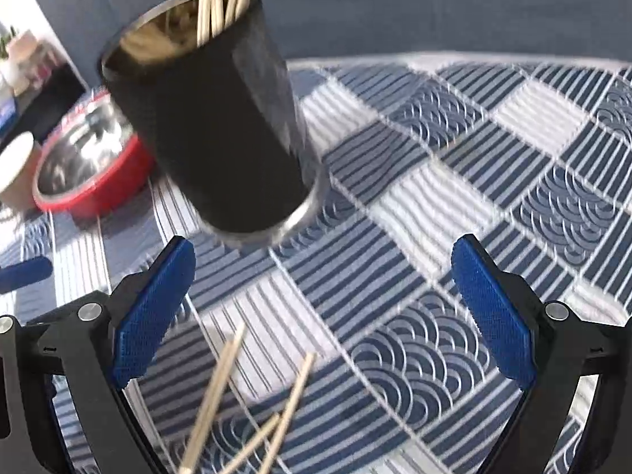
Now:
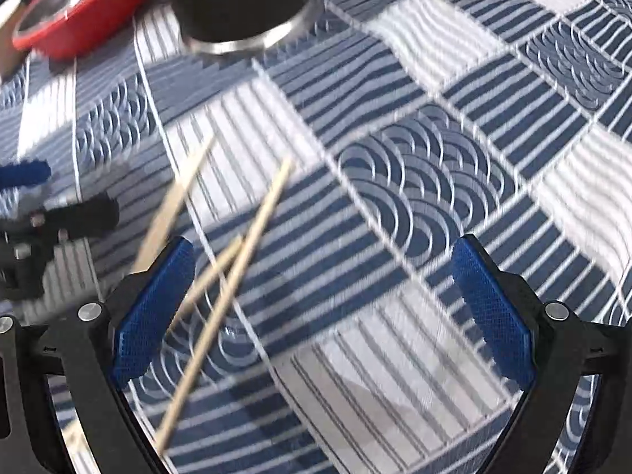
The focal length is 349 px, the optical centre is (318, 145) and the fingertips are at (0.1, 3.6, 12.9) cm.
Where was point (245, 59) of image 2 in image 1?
[263, 247]
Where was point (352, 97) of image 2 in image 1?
[361, 294]
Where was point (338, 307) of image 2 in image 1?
[356, 460]
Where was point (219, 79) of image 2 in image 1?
[242, 269]
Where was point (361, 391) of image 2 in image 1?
out of view
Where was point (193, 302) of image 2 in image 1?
[245, 458]
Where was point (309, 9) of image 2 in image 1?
[316, 190]
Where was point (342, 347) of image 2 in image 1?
out of view
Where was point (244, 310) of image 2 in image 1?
[286, 463]
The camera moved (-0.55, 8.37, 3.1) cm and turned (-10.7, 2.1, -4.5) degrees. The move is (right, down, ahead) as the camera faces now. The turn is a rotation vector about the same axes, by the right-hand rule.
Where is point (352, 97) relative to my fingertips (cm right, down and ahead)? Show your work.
Same point in image 1: (361, 294)
Lens distortion: too large to triangulate
Estimated depth ≈ 19.8 cm
Right of the camera = (x - centre x) · depth / focal length = (352 - 318) · 19.8 / 349 = 1.9 cm
Down from the camera = (y - centre y) · depth / focal length = (97 - 145) · 19.8 / 349 = -2.7 cm
Offset = (right, down, depth) - fingertips = (1.9, -2.7, 19.8) - (0.1, 3.6, 12.9) = (1.8, -6.3, 6.9) cm
If I closed now, would that point be between the fingertips? no
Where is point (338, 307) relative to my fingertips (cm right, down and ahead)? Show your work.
Same point in image 1: (356, 460)
Lens distortion: too large to triangulate
Estimated depth ≈ 13.8 cm
Right of the camera ≈ 0.8 cm
Down from the camera ≈ 7.0 cm
Offset = (right, down, depth) - fingertips = (0.8, 7.0, 13.8) - (0.1, 3.6, 12.9) = (0.7, 3.4, 0.9) cm
If I closed now, would that point be between the fingertips? no
